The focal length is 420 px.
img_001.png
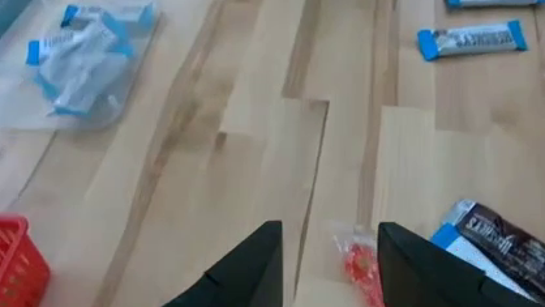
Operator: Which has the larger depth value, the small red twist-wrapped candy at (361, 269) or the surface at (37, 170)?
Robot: The surface at (37, 170) is further.
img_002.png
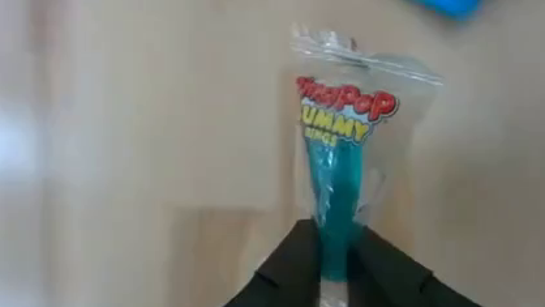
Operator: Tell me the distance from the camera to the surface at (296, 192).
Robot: I'd estimate 14.1 cm.
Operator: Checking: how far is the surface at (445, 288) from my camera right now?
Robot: That's 6.8 cm.
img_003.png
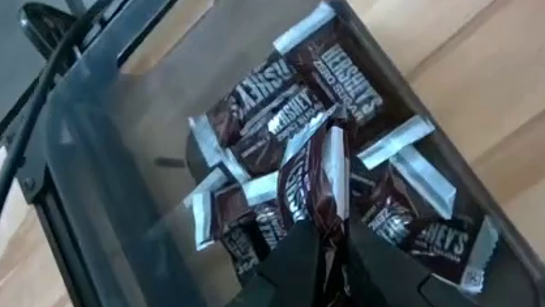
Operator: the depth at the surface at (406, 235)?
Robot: About 15.7 cm from the camera.
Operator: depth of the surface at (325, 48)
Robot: About 18.9 cm from the camera.
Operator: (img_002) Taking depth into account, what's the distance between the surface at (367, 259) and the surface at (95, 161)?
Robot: Straight line: 12.3 cm.
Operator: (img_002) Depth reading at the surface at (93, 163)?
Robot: Close to 16.7 cm.
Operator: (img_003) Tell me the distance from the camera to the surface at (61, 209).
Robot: The camera is 27.4 cm from the surface at (61, 209).
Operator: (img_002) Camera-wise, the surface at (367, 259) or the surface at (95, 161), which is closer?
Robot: The surface at (367, 259), I think.
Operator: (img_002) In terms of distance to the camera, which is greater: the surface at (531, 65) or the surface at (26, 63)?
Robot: The surface at (26, 63) is more distant.
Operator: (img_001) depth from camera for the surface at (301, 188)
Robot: It's roughly 31.3 cm from the lens.
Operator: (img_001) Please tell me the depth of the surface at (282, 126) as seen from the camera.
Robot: I'd say 35.0 cm.
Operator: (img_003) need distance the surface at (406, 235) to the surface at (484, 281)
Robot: About 3.7 cm apart.
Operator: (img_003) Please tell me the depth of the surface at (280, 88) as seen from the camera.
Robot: Close to 19.9 cm.
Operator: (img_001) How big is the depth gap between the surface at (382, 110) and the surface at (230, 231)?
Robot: Depth difference is 4.9 cm.
